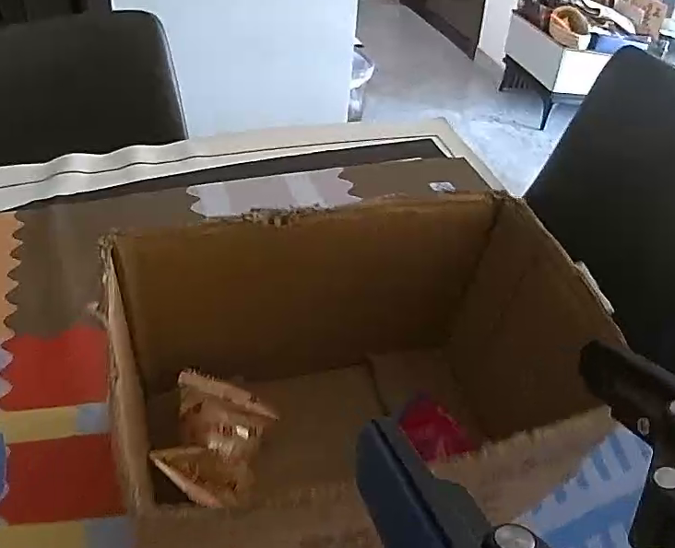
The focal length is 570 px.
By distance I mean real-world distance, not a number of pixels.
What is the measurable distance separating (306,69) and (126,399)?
134.2cm

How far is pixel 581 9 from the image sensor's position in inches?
81.16

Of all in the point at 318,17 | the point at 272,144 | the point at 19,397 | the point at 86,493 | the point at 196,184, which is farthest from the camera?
the point at 318,17

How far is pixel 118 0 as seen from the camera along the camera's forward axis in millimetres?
1117

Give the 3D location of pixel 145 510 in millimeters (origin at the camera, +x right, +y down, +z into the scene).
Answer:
(-60, 79, 169)

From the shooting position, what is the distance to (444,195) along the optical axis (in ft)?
1.041

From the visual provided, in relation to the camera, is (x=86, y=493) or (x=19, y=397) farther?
(x=19, y=397)

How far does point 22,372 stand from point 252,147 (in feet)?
1.151

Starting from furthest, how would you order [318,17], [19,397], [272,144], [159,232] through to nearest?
1. [318,17]
2. [272,144]
3. [19,397]
4. [159,232]

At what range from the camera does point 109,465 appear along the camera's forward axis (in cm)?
32.8

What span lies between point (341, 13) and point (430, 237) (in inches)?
47.35

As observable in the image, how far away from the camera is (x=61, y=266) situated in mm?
445

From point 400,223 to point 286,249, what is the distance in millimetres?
66

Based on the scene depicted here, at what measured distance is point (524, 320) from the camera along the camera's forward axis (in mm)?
335

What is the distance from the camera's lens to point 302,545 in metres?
0.229

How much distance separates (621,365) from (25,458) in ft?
1.130

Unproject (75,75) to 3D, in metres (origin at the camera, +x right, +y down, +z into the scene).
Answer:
(-0.313, -0.252, 0.616)

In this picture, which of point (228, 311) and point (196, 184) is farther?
point (196, 184)

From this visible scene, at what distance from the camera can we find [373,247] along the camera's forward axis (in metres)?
0.321

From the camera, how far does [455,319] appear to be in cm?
40.2

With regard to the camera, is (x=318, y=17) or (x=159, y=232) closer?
(x=159, y=232)

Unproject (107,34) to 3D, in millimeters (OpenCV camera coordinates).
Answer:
(-270, -303, 616)

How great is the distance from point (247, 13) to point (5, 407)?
1.175m
